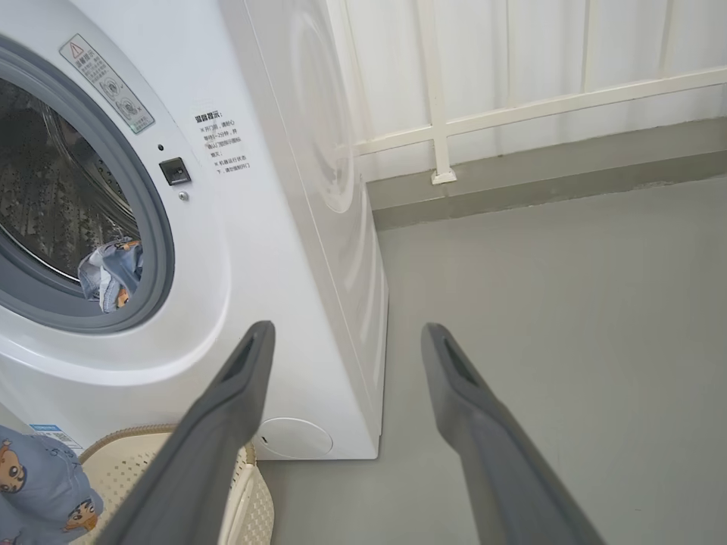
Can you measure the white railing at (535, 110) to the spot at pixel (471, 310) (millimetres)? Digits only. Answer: 586
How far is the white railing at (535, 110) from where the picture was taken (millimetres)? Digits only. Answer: 956
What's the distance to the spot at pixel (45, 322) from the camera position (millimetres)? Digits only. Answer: 426
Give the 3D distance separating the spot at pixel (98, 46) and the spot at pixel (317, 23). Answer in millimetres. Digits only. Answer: 277
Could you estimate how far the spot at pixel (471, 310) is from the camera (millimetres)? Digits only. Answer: 717
